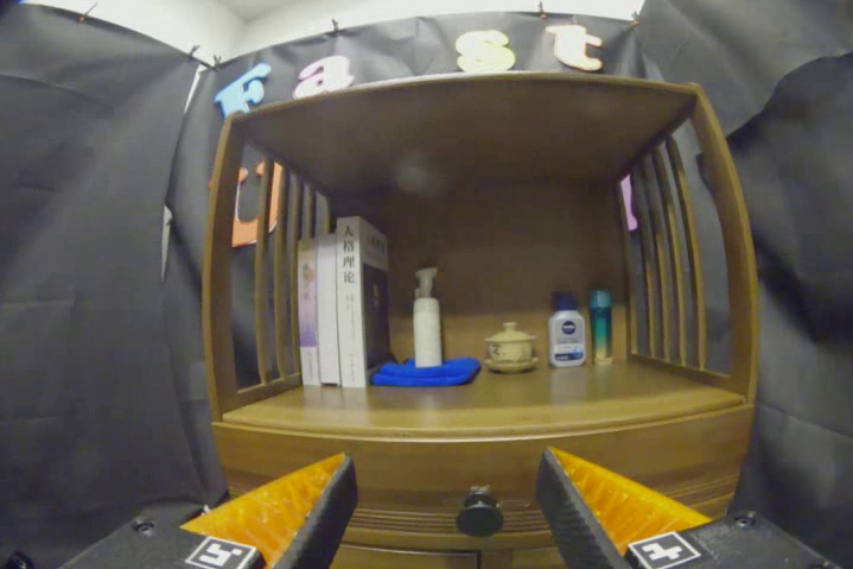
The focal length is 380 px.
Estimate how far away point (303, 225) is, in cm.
54.5
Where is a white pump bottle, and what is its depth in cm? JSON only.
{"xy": [428, 310], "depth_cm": 61.5}
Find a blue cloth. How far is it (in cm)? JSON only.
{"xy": [454, 373], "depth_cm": 50.9}
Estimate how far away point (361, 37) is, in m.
1.05
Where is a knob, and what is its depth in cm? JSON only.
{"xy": [481, 518], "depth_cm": 24.0}
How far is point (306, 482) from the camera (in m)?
0.11
